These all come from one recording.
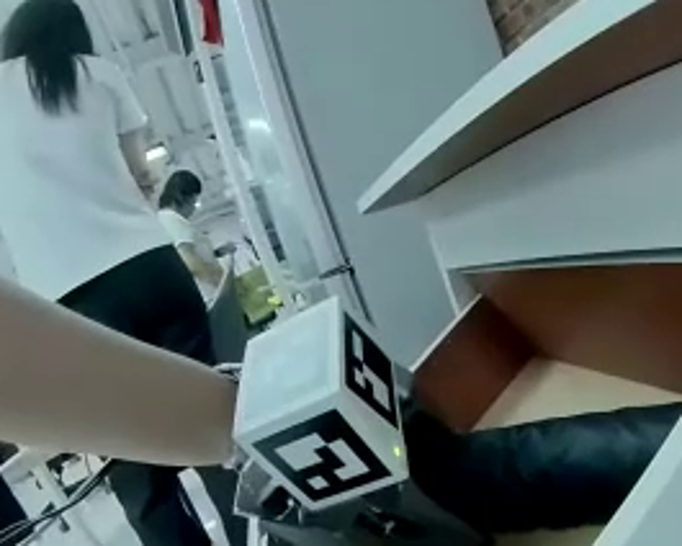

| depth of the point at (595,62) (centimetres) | 12.1 |
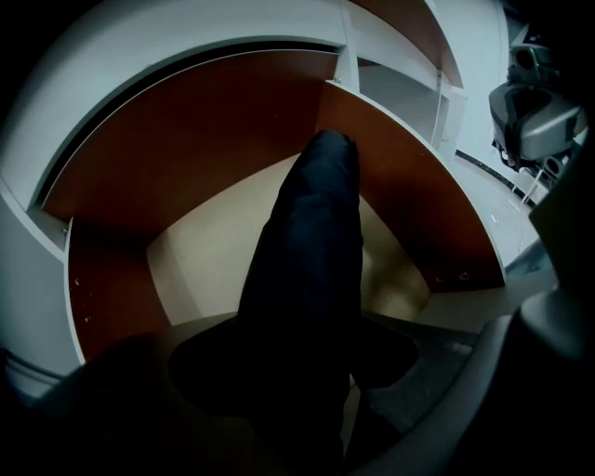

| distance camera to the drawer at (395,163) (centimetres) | 11.0 |
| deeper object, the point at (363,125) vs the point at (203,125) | point at (363,125) |
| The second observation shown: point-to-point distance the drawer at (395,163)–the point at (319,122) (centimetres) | 11.0 |
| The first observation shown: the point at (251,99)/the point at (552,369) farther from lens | point at (251,99) |
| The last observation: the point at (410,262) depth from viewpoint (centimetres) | 15.4 |
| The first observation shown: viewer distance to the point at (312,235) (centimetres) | 76.5 |
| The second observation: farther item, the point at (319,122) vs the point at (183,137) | point at (319,122) |
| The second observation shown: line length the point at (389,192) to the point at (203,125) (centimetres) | 19.5 |
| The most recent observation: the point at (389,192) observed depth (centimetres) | 13.6 |
